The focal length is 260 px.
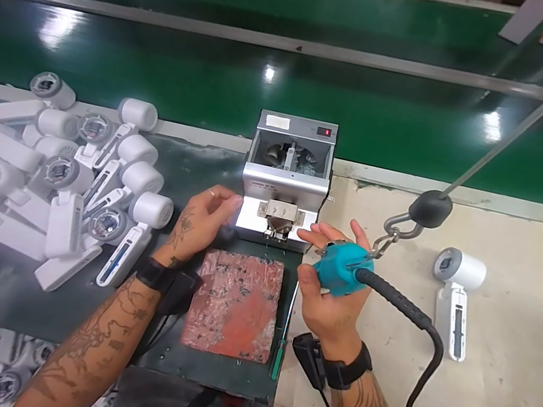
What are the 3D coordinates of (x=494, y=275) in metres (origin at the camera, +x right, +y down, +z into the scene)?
(0.392, 0.127, 0.457)

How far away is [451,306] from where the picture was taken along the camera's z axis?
39.7 centimetres

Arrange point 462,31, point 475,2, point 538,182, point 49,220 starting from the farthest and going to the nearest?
point 538,182
point 462,31
point 475,2
point 49,220

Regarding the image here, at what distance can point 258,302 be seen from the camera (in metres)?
0.394

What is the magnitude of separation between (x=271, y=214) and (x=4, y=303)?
45.1cm

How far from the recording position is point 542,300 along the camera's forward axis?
0.440 metres

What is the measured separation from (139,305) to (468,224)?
0.582m

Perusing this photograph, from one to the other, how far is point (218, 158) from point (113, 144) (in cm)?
19.4

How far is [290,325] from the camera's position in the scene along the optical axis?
0.421 m

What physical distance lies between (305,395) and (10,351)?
67.4 cm

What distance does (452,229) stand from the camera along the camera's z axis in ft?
1.589

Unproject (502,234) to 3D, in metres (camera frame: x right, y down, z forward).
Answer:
(0.433, 0.058, 0.486)

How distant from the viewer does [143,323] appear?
381 mm

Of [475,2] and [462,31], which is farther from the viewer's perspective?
[462,31]

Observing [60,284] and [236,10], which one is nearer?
[60,284]

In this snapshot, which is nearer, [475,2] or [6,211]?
[6,211]

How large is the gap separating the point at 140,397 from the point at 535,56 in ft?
4.231

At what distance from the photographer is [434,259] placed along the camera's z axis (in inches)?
18.14

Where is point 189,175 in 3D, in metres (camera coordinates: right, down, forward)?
(-0.161, -0.056, 0.513)

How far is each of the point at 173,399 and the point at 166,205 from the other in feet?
1.202

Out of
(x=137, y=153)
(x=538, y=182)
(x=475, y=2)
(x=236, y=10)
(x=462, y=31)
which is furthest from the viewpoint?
(x=538, y=182)

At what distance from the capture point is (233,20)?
101.1cm

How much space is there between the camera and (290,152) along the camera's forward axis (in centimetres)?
39.4
